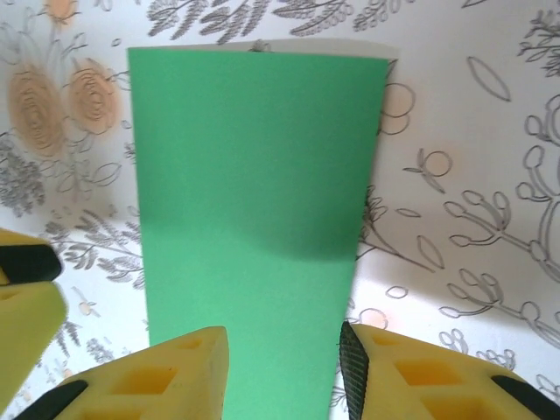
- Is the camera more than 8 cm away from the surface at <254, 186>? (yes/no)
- yes
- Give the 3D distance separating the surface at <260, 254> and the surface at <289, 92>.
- In the real scene, the surface at <260, 254> and the surface at <289, 92> are separated by 5.7 cm, point to point.
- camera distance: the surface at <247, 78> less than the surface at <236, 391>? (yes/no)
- yes
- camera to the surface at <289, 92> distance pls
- By my estimate, the surface at <289, 92> is 10.2 cm from the camera.
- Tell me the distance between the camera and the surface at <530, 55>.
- The distance between the lens and the surface at <530, 55> is 7.7 cm.
